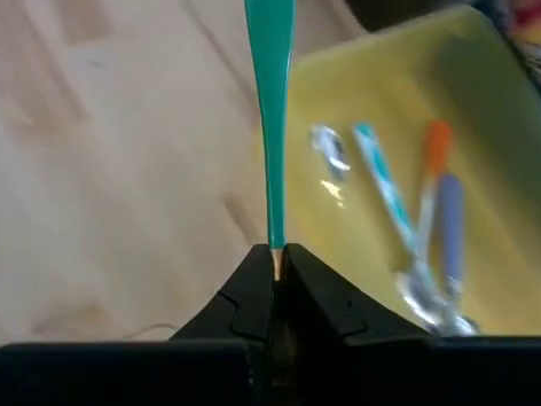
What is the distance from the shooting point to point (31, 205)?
19.3 cm

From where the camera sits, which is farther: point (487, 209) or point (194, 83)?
point (487, 209)

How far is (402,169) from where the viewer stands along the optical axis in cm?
29.4

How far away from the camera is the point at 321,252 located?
0.248 metres

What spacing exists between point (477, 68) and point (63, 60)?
0.291m

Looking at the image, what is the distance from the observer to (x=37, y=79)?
0.213 meters

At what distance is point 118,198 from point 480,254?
26.8 cm

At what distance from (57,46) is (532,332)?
39.0 cm

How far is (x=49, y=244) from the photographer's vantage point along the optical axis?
0.629 ft

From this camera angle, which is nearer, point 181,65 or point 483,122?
point 181,65

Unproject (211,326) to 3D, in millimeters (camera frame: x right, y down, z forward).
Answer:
(-10, 20, 62)

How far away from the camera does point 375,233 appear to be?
0.268 meters

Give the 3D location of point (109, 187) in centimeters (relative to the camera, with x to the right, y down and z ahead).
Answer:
(-9.3, -0.9, 21.1)

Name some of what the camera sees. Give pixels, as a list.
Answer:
- teal utensil handle (268,112)

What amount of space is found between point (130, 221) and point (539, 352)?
0.667ft

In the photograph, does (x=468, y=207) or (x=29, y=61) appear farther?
(x=468, y=207)

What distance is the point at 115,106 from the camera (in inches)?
8.87

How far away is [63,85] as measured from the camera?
21.7 centimetres
